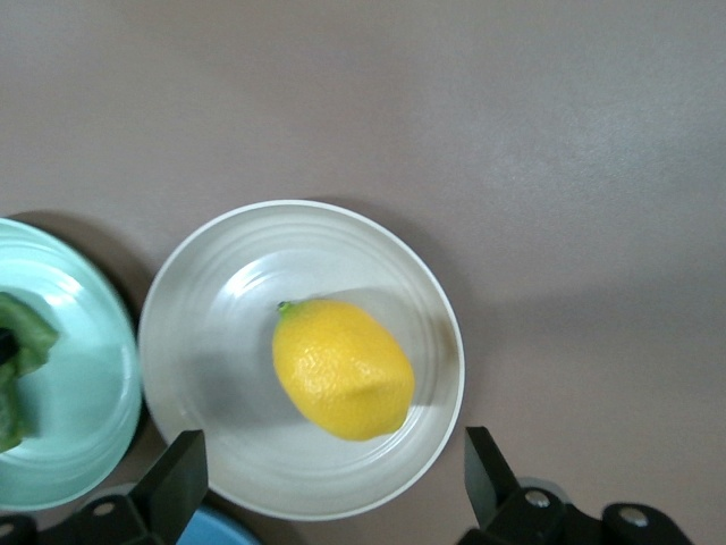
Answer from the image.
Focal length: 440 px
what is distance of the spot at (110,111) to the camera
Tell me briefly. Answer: Close to 11.0 inches.
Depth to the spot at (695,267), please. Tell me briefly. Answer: Roughly 9.7 inches from the viewpoint.
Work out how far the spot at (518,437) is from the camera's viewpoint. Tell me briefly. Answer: It's 10.6 inches away.
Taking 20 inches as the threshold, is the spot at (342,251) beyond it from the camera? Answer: No
